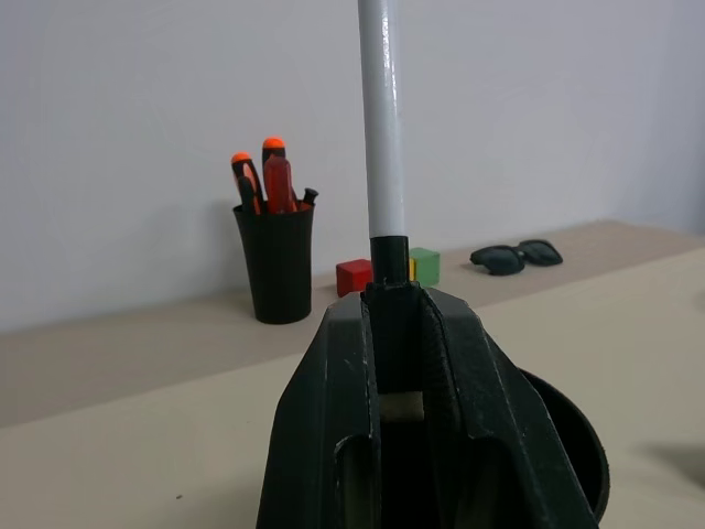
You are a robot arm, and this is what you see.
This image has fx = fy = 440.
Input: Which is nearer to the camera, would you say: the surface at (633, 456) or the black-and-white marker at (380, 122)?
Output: The black-and-white marker at (380, 122).
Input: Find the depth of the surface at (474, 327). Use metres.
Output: Approx. 0.076 m.
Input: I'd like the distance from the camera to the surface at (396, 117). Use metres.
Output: Approx. 0.095 m.
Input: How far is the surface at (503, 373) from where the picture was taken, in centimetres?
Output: Approx. 6.7 cm.
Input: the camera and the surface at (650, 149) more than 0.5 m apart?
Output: Yes.
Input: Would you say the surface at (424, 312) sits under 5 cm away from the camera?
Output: No.
